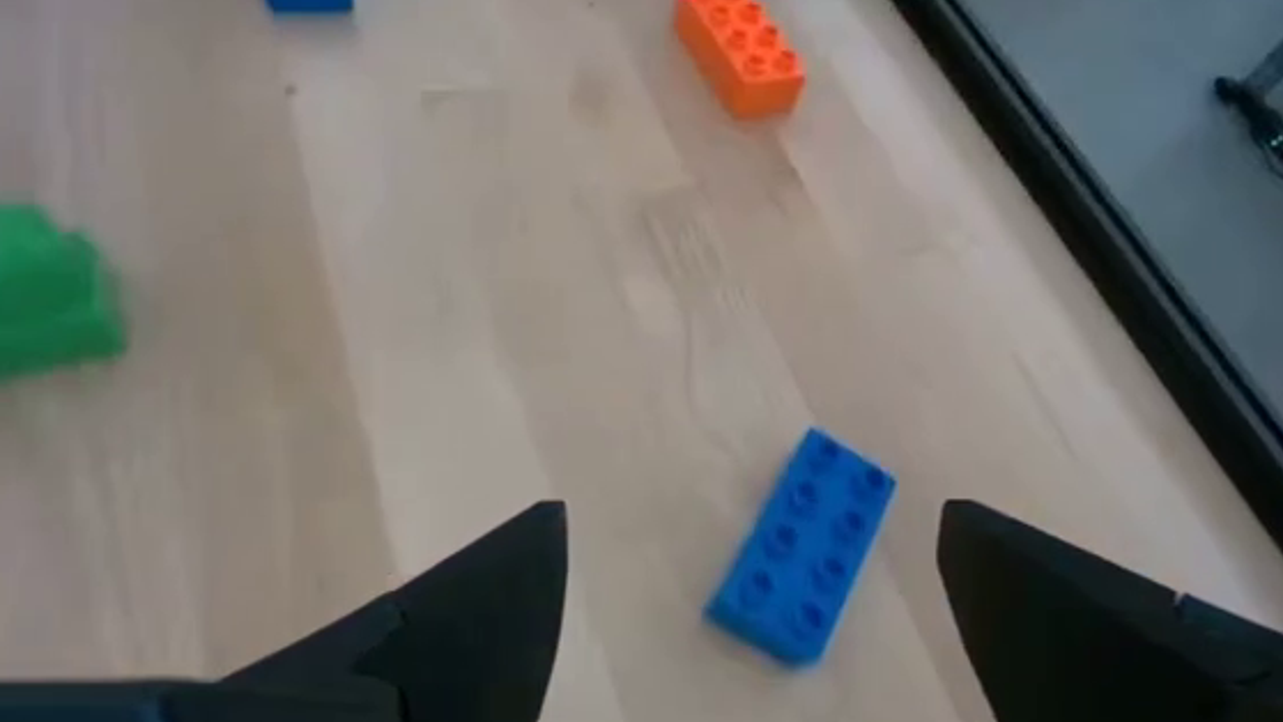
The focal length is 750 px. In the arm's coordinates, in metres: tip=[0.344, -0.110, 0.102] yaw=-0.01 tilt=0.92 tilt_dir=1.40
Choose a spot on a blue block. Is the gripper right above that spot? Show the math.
Blue block: pixel (778, 603)
Spot straight below the gripper: (637, 675)
Offset right in the image ≈ 0.035 m
Offset up in the image ≈ 0.016 m
Image right, in the arm's axes = (cos(yaw), sin(yaw)) = (cos(-0.01), sin(-0.01)) = (1.000, -0.010)
Image up, in the arm's axes = (-sin(yaw), cos(yaw)) = (0.010, 1.000)
Move = offset right · image right + offset up · image up = 0.035 · (1.000, -0.010) + 0.016 · (0.010, 1.000) = (0.035, 0.016) m
New position = tip + move = (0.344, -0.110) + (0.035, 0.016) = (0.379, -0.094) m
Length of the move = √(0.035² + 0.016²) = 0.038 m
Lined up (within 0.02 m)? 0.038 ≥ 0.02, so no
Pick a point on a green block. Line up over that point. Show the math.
Green block: pixel (31, 313)
Spot straight below the gripper: (637, 675)
Offset right in the image ≈ -0.165 m
Offset up in the image ≈ 0.075 m
Image right, in the arm's axes = (cos(yaw), sin(yaw)) = (cos(-0.01), sin(-0.01)) = (1.000, -0.010)
Image up, in the arm's axes = (-sin(yaw), cos(yaw)) = (0.010, 1.000)
Move = offset right · image right + offset up · image up = -0.165 · (1.000, -0.010) + 0.075 · (0.010, 1.000) = (-0.164, 0.077) m
New position = tip + move = (0.344, -0.110) + (-0.164, 0.077) = (0.180, -0.033) m
Length of the move = √((-0.164)² + 0.077²) = 0.181 m
Lined up to begin with (within 0.02 m)? 0.181 ≥ 0.02, so no
